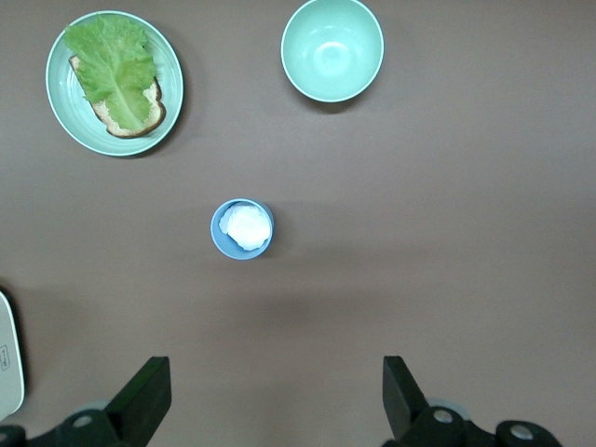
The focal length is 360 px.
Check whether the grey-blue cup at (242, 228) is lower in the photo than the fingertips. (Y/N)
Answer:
N
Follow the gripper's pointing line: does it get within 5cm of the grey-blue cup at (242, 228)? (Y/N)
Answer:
N
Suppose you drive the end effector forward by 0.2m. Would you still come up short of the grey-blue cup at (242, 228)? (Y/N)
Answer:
Y
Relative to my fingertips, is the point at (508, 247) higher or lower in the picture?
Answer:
higher
